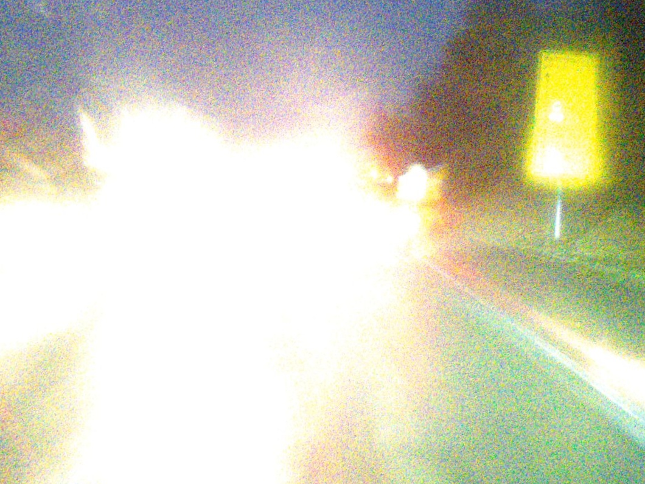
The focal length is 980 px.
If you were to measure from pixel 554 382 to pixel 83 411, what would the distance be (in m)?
3.75

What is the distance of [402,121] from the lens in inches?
2500

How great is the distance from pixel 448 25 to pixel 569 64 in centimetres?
372

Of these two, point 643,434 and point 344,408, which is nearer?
point 643,434

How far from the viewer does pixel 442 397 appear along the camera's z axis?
24.7 feet

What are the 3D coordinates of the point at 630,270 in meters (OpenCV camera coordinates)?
(6.33, 0.55, 19.94)

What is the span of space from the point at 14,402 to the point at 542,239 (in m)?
22.8

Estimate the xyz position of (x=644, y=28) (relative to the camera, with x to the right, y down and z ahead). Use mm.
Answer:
(9341, -5884, 27848)

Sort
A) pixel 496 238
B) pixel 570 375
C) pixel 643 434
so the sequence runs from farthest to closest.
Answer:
pixel 496 238
pixel 570 375
pixel 643 434

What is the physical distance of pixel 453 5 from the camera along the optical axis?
2845cm

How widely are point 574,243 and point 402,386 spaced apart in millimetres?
18448

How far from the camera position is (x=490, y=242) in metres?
29.1

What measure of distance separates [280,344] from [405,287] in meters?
6.67

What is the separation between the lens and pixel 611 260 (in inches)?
893

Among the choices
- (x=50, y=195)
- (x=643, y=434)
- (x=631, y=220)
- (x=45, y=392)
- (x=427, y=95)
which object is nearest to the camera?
(x=643, y=434)

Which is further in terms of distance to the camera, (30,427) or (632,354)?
(632,354)

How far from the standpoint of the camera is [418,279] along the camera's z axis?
16.7 meters

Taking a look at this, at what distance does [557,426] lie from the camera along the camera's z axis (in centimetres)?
677

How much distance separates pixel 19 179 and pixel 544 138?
44435 mm

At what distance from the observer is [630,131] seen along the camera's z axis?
27930mm

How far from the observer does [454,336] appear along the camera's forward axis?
1069 centimetres

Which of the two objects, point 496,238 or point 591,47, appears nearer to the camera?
point 591,47

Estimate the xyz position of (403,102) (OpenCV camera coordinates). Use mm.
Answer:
(5239, -8647, 63513)
